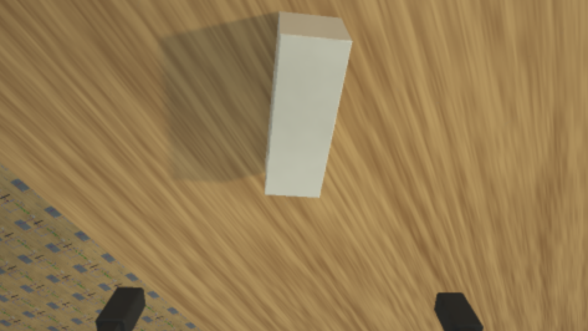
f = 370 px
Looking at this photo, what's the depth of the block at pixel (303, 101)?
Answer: The distance from the camera to the block at pixel (303, 101) is 21.6 centimeters.
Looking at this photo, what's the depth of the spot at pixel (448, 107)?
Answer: The distance from the camera to the spot at pixel (448, 107) is 27.2 centimeters.
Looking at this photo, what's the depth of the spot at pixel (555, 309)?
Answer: The distance from the camera to the spot at pixel (555, 309) is 45.1 centimeters.
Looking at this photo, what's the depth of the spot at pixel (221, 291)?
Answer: The distance from the camera to the spot at pixel (221, 291) is 40.1 centimeters.
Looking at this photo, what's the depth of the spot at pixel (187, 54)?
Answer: The distance from the camera to the spot at pixel (187, 54) is 23.9 centimeters.
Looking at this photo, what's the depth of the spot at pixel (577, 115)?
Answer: The distance from the camera to the spot at pixel (577, 115) is 28.1 centimeters.
